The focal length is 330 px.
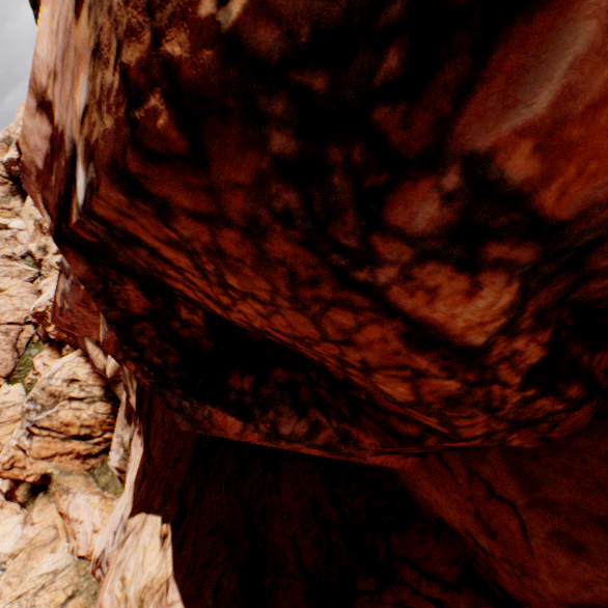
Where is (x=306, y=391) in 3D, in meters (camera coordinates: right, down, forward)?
(0.04, 1.52, 5.74)

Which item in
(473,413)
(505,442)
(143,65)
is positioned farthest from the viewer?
(505,442)

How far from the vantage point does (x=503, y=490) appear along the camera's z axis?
469cm

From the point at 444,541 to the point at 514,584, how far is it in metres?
1.82

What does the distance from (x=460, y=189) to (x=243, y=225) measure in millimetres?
1511

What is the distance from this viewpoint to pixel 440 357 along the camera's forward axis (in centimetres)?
313

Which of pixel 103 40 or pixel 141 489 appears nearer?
pixel 103 40

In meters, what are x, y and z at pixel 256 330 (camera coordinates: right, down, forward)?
(-0.67, 0.38, 4.69)

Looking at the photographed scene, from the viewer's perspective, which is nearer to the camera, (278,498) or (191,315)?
(191,315)

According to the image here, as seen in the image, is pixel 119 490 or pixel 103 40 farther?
pixel 119 490

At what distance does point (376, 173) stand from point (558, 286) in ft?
5.87

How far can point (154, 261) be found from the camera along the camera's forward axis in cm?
397

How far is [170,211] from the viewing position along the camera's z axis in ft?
8.79

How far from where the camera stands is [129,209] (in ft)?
9.71

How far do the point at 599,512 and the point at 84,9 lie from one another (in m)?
7.48

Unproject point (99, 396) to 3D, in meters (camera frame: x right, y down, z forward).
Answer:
(-19.62, 8.90, 31.34)

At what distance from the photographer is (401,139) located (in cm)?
203

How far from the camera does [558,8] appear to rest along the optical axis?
1.67 meters

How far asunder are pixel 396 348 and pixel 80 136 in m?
3.77

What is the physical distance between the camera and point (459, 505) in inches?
212

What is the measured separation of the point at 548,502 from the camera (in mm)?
4202

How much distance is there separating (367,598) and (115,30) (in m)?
9.84

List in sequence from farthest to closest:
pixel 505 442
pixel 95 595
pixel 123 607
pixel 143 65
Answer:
pixel 95 595, pixel 123 607, pixel 505 442, pixel 143 65
